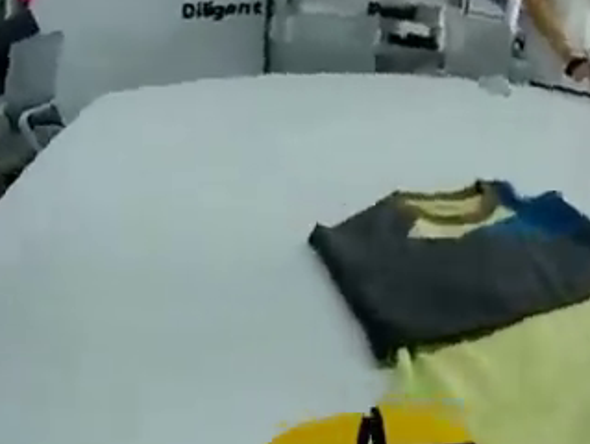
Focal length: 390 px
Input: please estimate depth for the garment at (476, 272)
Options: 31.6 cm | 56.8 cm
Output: 31.6 cm
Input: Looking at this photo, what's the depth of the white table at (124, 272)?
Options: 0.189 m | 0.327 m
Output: 0.327 m
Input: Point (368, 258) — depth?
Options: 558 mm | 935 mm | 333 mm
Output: 333 mm
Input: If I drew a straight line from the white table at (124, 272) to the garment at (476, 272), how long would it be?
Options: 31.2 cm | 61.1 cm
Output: 31.2 cm
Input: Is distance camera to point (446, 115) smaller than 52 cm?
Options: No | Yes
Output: No
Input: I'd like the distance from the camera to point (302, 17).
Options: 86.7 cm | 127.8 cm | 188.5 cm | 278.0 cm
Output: 188.5 cm
